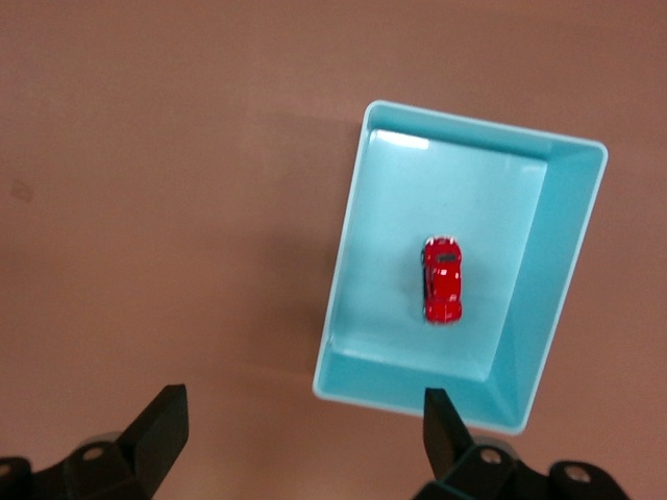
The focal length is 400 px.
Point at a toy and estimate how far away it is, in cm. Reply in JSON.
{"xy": [443, 277], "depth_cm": 46.3}
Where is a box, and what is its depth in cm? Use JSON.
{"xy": [563, 251], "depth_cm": 42.4}
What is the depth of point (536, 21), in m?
0.457
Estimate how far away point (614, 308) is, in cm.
51.3
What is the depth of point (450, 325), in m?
0.527
